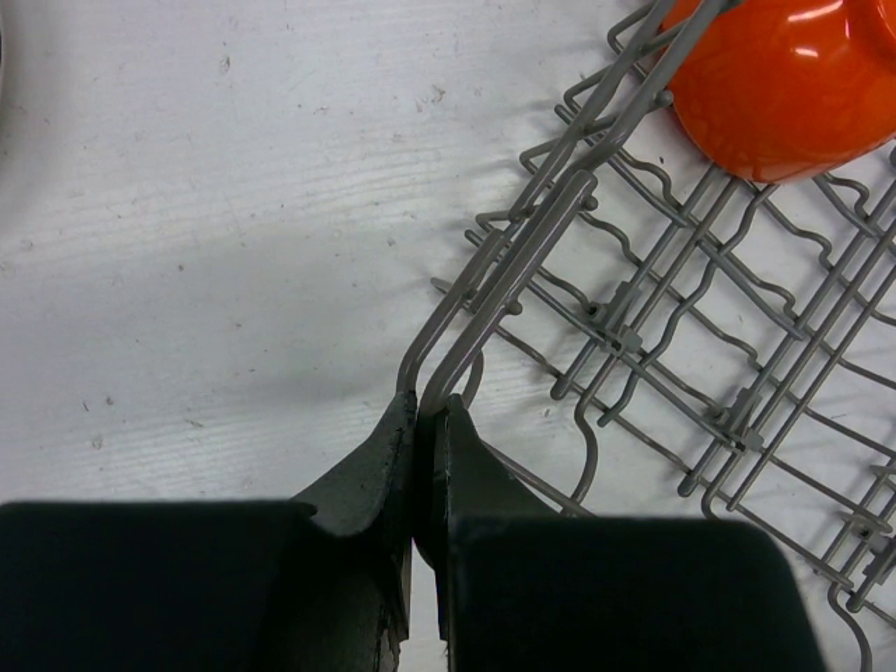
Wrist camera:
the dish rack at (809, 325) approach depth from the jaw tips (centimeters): 9.2
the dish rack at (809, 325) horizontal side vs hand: right
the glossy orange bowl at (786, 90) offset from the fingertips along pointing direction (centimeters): 10.0
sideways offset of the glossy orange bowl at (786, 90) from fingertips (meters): right: 0.119
